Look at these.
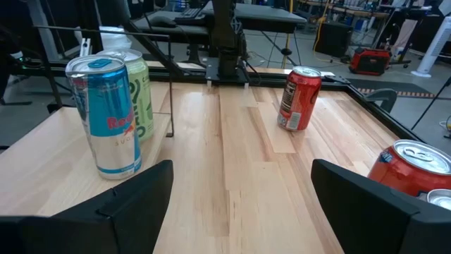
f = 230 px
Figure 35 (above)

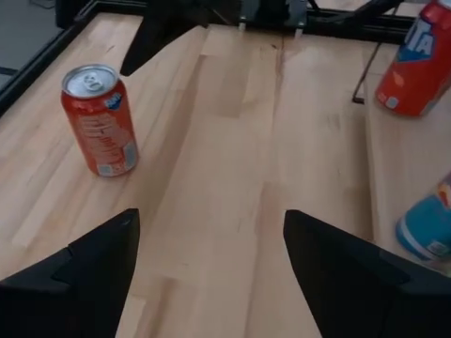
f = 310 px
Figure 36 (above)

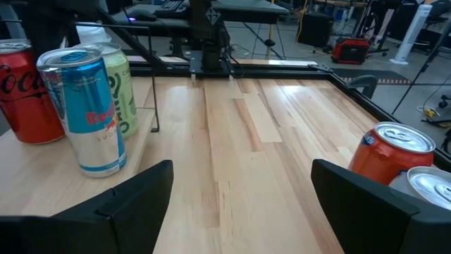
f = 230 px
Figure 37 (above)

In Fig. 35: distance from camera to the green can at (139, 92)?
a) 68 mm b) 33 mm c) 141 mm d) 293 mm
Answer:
d
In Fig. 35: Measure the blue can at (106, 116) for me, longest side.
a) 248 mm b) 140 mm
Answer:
b
